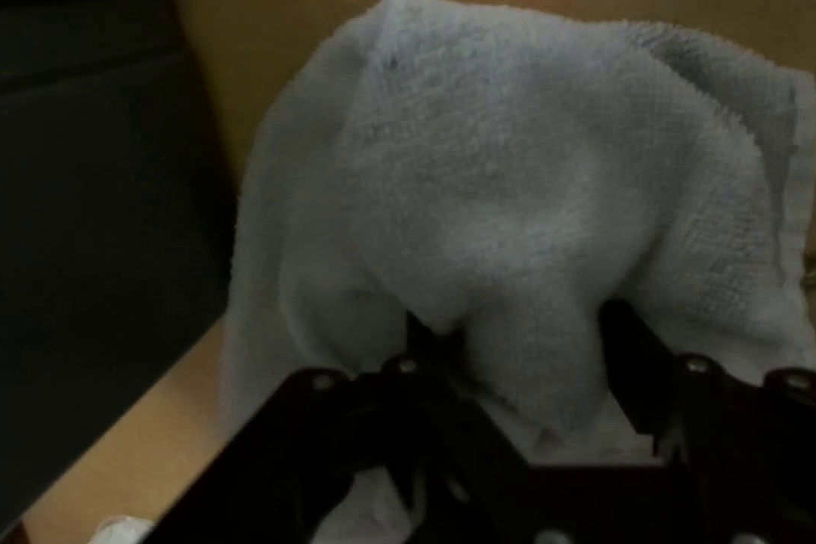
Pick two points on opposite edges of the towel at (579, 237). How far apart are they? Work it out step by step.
True size: about 14.7 cm
Edge pixels: (239, 205), (802, 259)
Apparent size = sqrt((802 - 239)^2 + (259 - 205)^2) = 566 px
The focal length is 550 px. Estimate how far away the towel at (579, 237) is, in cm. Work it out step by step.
Distance = focal length * true size / apparent size = 550 * 14.7 / 566 = 14.3 cm
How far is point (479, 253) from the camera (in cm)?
13.3
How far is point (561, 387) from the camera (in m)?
0.144
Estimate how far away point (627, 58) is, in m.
0.126
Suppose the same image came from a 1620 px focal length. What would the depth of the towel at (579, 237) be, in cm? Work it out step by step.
Distance = focal length * true size / apparent size = 1620 * 14.7 / 566 = 42.1 cm
